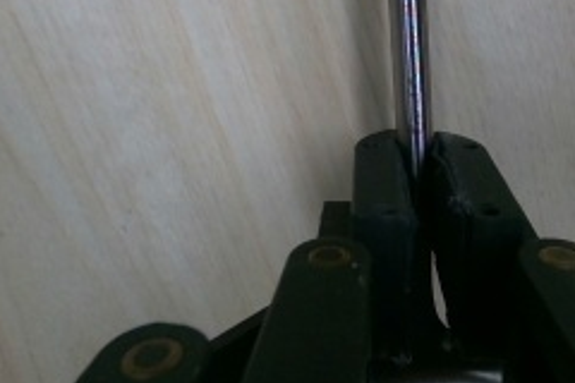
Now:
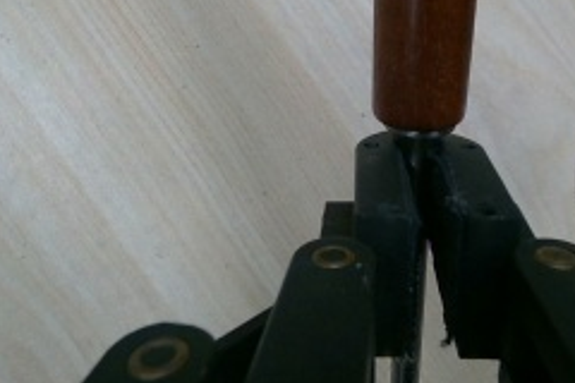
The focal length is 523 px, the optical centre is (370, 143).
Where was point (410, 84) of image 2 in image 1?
moved
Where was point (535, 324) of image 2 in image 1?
on the gripper
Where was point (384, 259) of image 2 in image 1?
on the gripper
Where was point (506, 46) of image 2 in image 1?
out of view
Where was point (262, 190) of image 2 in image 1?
hidden
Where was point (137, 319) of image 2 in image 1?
hidden
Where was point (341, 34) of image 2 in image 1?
out of view
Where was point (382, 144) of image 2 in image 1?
on the gripper
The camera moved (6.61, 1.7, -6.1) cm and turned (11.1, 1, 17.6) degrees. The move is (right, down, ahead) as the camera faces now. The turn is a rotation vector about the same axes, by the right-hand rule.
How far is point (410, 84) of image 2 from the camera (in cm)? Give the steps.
In image 1: it moved, so can't triangulate
Depth by eye ≈ 9.0 cm
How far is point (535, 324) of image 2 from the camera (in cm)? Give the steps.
In image 1: it moves with the camera, so can't triangulate
Depth by eye ≈ 6.4 cm
